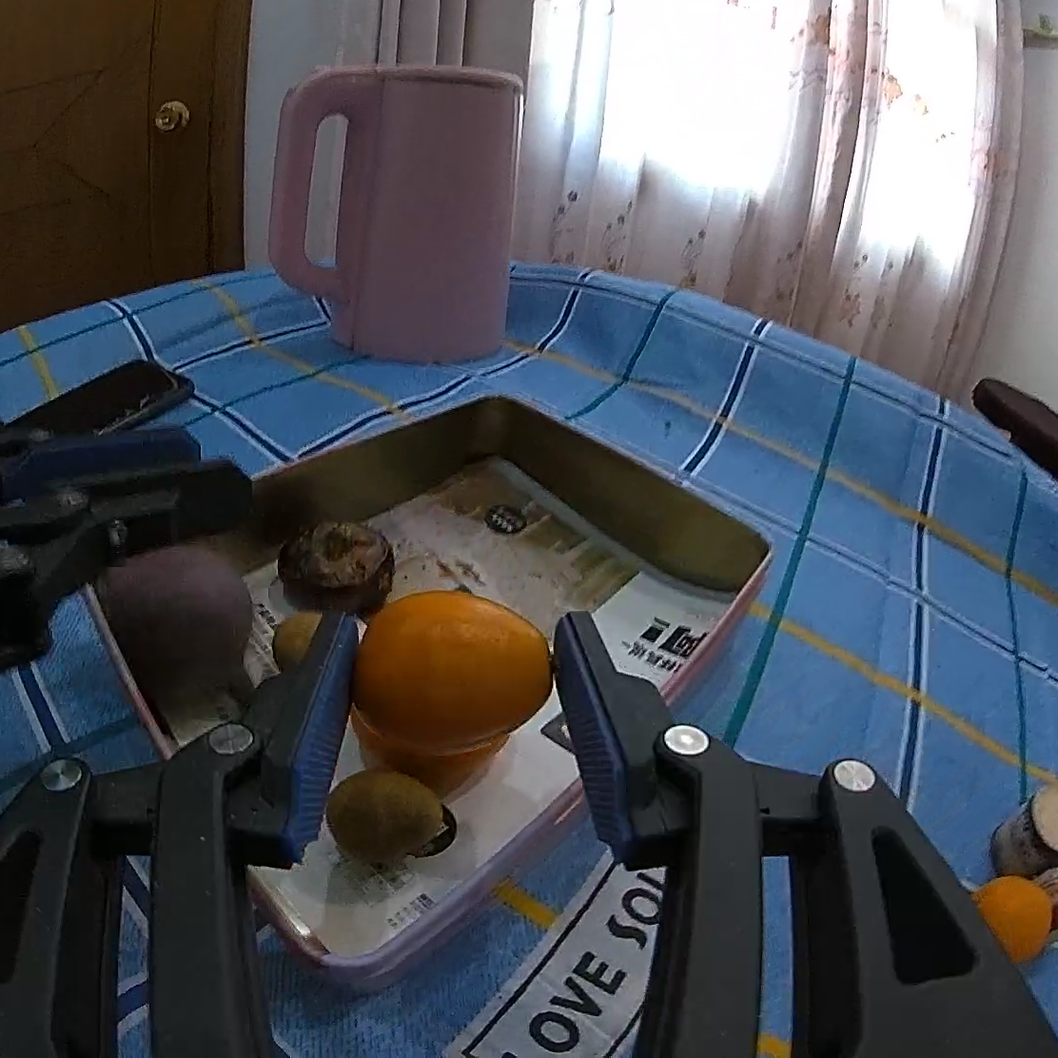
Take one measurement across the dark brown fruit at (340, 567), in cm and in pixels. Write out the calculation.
Real size ≈ 4.3 cm
Edge pixels: (276, 562), (394, 572)
Size in pixels = √((394 − 276)² + (572 − 562)²) = 118 px
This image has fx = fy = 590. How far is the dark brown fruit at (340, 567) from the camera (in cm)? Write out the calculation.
Depth = focal length × real size ÷ size in pixels = 590 × 4.3 ÷ 118 = 21.5 cm
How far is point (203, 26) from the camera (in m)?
0.718
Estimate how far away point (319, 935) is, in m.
0.111
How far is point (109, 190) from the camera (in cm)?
79.3
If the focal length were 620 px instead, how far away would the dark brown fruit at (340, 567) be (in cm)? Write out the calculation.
Depth = focal length × real size ÷ size in pixels = 620 × 4.3 ÷ 118 = 22.6 cm
